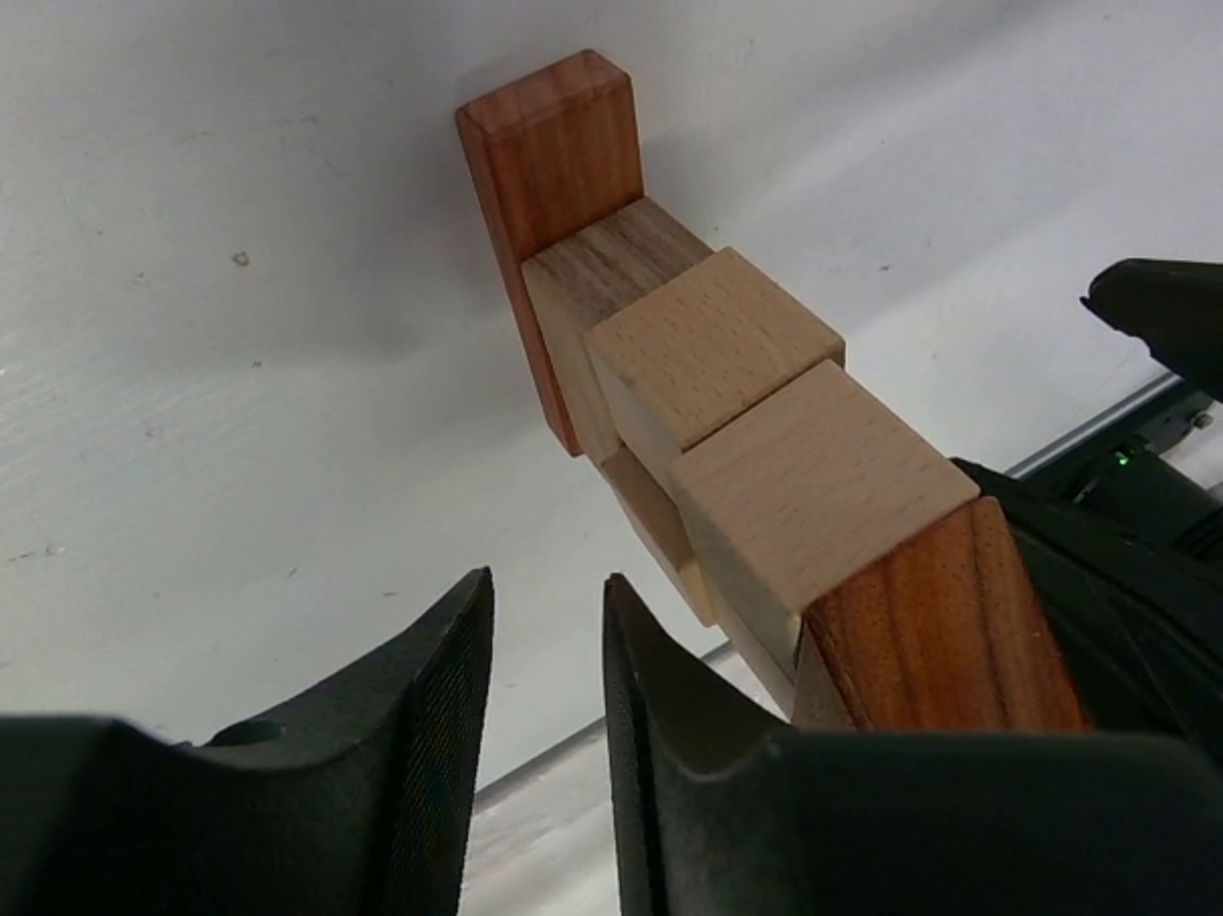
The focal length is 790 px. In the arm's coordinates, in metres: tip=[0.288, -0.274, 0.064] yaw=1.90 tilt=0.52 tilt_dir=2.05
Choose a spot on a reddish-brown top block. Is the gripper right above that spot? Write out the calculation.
Reddish-brown top block: pixel (551, 140)
Where the gripper would land: (427, 405)
Offset right in the picture ~ 0.024 m
Offset up in the picture ~ 0.062 m
Picture right, in the arm's axes = (cos(yaw), sin(yaw)) = (cos(1.90), sin(1.90)) = (-0.323, 0.946)
Picture up, in the arm's axes = (-sin(yaw), cos(yaw)) = (-0.946, -0.323)
Move = offset right * picture right + offset up * picture up = 0.024 * (-0.323, 0.946) + 0.062 * (-0.946, -0.323) = (-0.066, 0.003) m
Target = tip + move = (0.288, -0.274) + (-0.066, 0.003) = (0.222, -0.271) m
Length of the move = sqrt((-0.066)**2 + 0.003**2) = 0.066 m
Lined up (within 0.02 m)? 0.066 >= 0.02, so no
